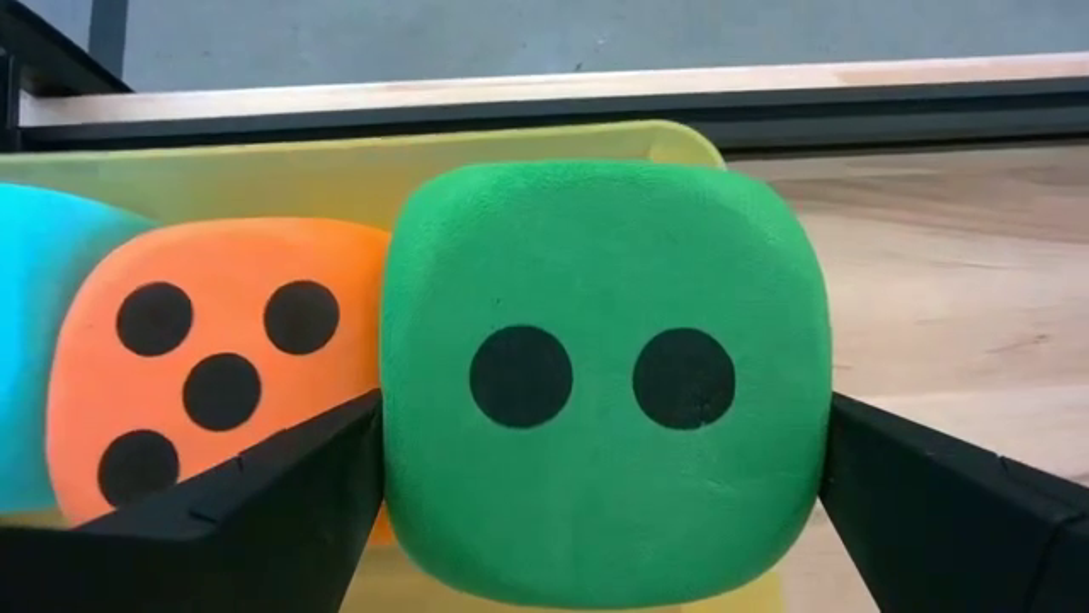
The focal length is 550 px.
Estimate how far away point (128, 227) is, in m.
0.13
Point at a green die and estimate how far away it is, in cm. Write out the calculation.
Position in the image: (606, 383)
Edge pixels: (383, 384), (829, 384)
Span in pixels = 829 − 383 = 446 px
Actual span ≈ 7.6 cm
Distance from the camera = focal length × actual span / span in pixels = 550 × 7.6 / 446 = 9.4 cm
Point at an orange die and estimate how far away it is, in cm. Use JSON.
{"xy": [215, 383], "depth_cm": 11.5}
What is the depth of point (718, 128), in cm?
20.1
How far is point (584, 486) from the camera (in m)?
0.09
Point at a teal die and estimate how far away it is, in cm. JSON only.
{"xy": [41, 324], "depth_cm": 12.1}
